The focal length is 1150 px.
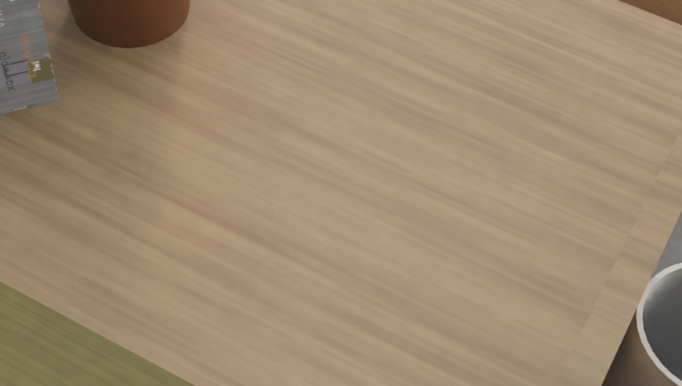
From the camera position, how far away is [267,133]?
0.421 m

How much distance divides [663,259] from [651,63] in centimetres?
31.2

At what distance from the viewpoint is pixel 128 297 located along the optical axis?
1.232 feet

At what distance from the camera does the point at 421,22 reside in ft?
1.509

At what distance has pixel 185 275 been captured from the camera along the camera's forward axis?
38.2 cm

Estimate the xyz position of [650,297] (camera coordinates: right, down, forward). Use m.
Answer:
(0.163, 0.055, 0.609)

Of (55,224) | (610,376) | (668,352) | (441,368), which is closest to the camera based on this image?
(441,368)

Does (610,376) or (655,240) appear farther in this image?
(610,376)

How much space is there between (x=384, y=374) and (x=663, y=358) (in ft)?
1.195

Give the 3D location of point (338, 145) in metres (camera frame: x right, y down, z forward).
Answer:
(-0.001, -0.017, 0.419)

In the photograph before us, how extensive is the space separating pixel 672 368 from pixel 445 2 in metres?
0.322

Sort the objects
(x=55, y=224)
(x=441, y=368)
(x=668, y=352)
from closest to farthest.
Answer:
(x=441, y=368), (x=55, y=224), (x=668, y=352)

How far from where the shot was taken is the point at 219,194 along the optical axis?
403mm

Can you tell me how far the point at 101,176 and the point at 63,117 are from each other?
0.105ft

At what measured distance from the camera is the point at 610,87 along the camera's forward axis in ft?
1.455

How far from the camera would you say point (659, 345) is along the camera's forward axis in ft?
2.190

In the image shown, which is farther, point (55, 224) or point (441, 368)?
point (55, 224)

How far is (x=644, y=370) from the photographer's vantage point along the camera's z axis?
1.889 feet

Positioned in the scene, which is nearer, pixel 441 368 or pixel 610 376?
pixel 441 368

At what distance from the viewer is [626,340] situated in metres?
0.597

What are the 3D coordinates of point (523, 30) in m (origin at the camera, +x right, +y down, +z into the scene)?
(0.073, -0.065, 0.460)

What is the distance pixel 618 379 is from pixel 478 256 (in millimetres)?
250

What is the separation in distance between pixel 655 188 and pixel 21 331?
0.229m
